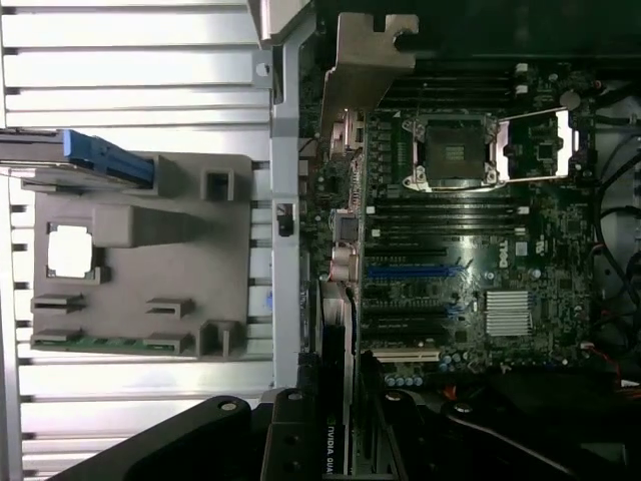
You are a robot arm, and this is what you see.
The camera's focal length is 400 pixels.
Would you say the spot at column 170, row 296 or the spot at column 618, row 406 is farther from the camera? The more distant is the spot at column 170, row 296.
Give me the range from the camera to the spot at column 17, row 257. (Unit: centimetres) That's 40 centimetres.
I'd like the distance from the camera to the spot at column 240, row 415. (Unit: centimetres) It's 10 centimetres away.
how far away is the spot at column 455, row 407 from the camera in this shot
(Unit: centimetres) Estimated at 10 centimetres.
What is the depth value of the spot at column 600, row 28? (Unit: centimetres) The spot at column 600, row 28 sits about 32 centimetres away.
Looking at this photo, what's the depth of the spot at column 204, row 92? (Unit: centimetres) About 40 centimetres.
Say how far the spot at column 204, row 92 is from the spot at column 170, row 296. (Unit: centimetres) Best guess: 21 centimetres.
